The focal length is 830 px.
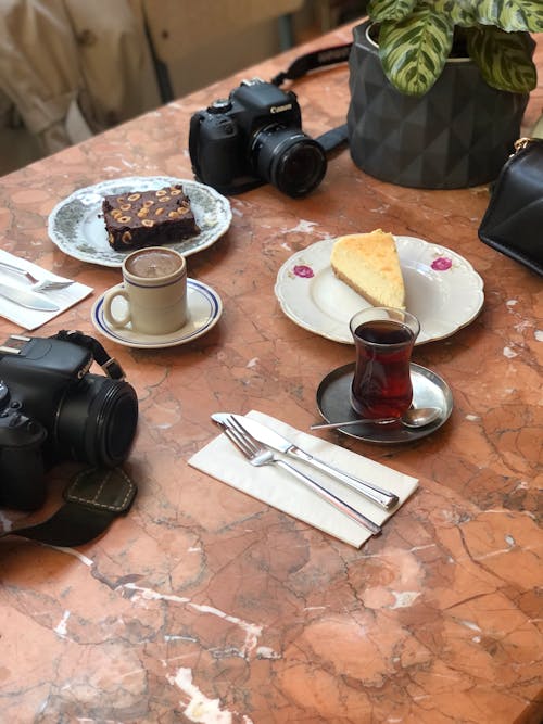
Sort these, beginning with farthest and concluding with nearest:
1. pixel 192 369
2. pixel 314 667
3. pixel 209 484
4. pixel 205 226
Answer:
pixel 205 226 → pixel 192 369 → pixel 209 484 → pixel 314 667

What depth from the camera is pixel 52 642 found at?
752 mm

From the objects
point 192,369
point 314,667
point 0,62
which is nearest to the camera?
point 314,667

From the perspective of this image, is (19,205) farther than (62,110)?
No

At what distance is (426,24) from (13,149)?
1.53m

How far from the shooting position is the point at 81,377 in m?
0.89

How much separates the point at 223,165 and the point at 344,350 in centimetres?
47

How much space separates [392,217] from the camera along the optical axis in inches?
53.2

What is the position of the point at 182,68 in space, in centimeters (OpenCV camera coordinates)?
(-30, -99, 281)

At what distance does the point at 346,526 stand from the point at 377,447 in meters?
0.13

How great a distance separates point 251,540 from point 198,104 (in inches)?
43.9

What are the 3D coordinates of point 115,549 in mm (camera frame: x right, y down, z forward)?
(-156, 188, 834)

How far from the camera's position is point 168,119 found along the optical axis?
5.42 feet

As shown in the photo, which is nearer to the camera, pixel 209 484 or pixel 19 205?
pixel 209 484

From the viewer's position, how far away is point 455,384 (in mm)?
1021

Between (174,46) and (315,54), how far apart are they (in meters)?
1.00

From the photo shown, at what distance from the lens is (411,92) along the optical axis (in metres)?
1.23

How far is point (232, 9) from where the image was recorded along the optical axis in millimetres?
2680

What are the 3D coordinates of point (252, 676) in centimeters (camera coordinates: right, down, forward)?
(-2, 27, 72)

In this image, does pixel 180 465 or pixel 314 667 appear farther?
pixel 180 465

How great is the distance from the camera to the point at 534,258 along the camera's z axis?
3.90 ft

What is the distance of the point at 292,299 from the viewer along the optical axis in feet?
3.76

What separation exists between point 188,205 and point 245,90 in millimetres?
266
